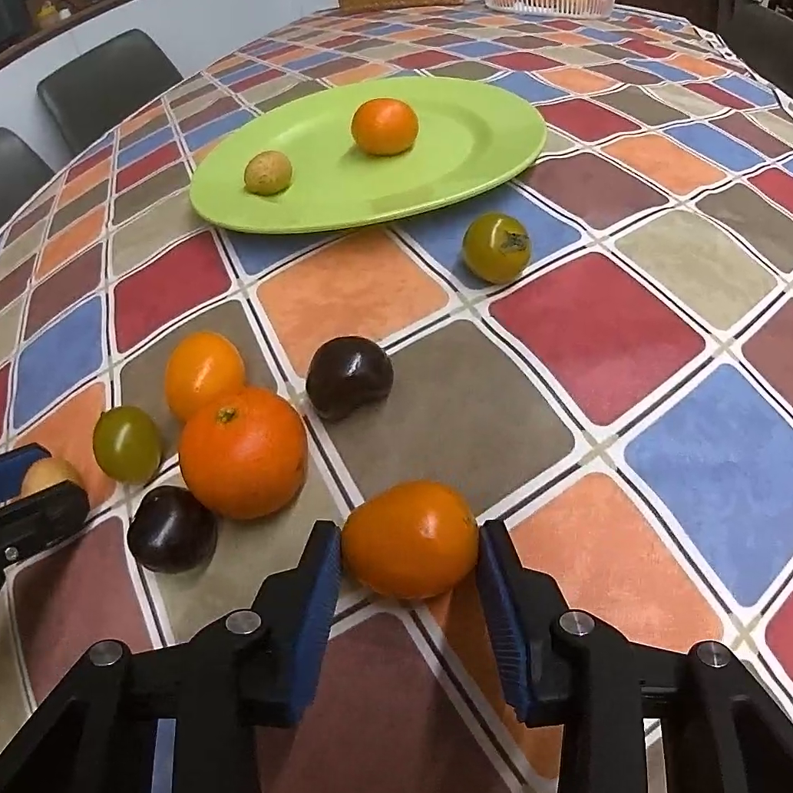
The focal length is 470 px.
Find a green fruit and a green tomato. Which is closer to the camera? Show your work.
Green fruit: pixel (493, 246), depth ~ 17.1 cm
Green tomato: pixel (126, 436), depth ~ 14.0 cm
Depths: 14.0 < 17.1
Closer: green tomato
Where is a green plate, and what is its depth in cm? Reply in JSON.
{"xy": [480, 135], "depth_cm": 25.3}
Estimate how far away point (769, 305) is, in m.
0.17
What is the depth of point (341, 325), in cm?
18.4
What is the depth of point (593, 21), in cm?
52.9
